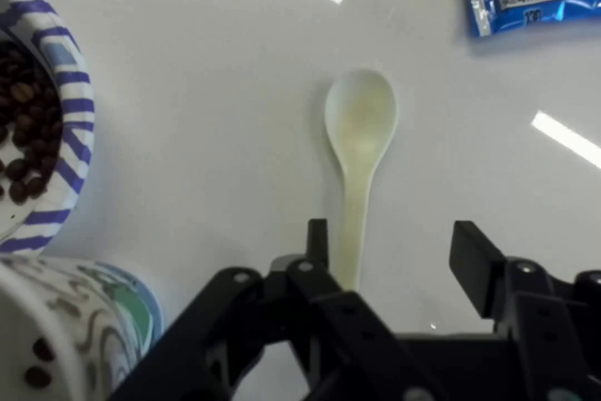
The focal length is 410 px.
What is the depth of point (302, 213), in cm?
20.2
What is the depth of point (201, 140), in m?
0.201
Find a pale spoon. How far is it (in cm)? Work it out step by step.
Position in the image: (356, 172)
Endpoints: (360, 70), (360, 255)
Size in pixels = 255 − 70 = 185 px
Physical size ≈ 9.4 cm
Depth = focal length × physical size / size in pixels = 410 × 9.4 / 185 = 20.8 cm
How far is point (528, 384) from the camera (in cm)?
7.2
